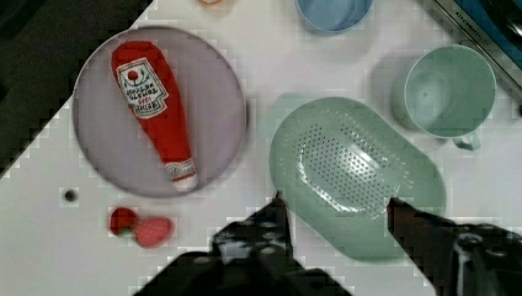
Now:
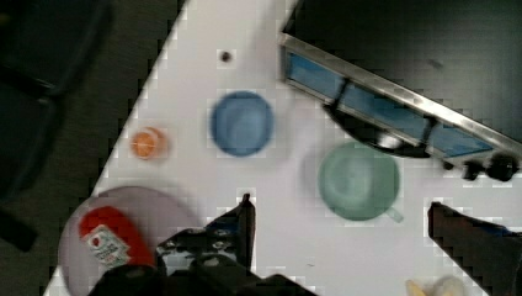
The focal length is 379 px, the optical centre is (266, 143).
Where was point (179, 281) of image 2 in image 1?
on the gripper
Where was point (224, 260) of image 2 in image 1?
on the gripper
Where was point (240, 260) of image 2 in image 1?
on the gripper
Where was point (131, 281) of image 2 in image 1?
on the gripper
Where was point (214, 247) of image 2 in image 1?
on the gripper
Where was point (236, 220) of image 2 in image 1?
on the gripper
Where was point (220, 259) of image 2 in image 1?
on the gripper
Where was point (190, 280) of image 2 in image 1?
on the gripper
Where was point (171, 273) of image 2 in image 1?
on the gripper
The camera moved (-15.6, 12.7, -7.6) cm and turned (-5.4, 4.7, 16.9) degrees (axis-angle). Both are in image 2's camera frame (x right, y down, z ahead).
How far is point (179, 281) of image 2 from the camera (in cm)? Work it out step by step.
Match in image 1: it moves with the camera, so can't triangulate
Estimated depth ≈ 10.2 cm
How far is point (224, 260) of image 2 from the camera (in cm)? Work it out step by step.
Match in image 1: it moves with the camera, so can't triangulate
Estimated depth ≈ 10.3 cm
